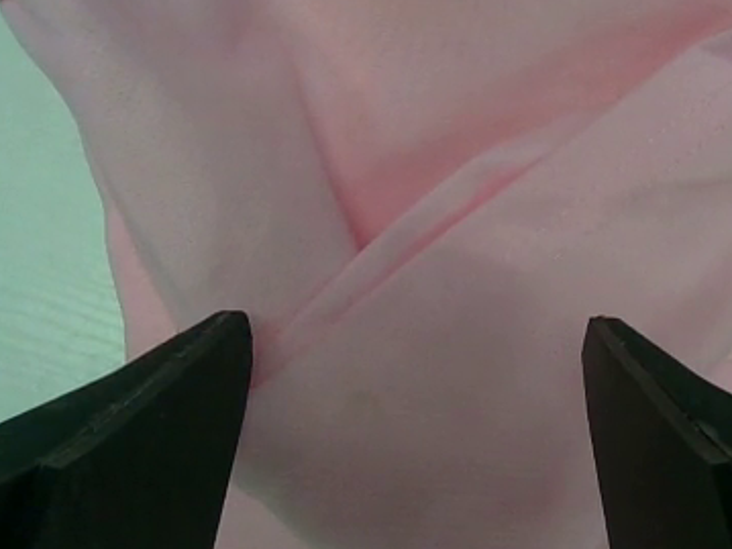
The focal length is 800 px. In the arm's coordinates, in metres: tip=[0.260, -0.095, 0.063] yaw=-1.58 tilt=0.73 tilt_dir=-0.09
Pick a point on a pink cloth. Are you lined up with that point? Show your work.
Pink cloth: at (472, 209)
Spot straight below the gripper: (411, 308)
Gap right in the picture ≈ 0.014 m
Gap up in the picture ≈ 0.020 m
Picture right, in the arm's axes = (cos(yaw), sin(yaw)) = (cos(-1.58), sin(-1.58)) = (-0.009, -1.000)
Picture up, in the arm's axes = (-sin(yaw), cos(yaw)) = (1.000, -0.009)
Move = gap right * picture right + gap up * picture up = 0.014 * (-0.009, -1.000) + 0.020 * (1.000, -0.009) = (0.020, -0.014) m
New position = tip + move = (0.260, -0.095) + (0.020, -0.014) = (0.280, -0.109) m
Length of the move = sqrt(0.020^2 + (-0.014)^2) = 0.024 m
Lined up (within 0.02 m)? 0.024 >= 0.02, so no
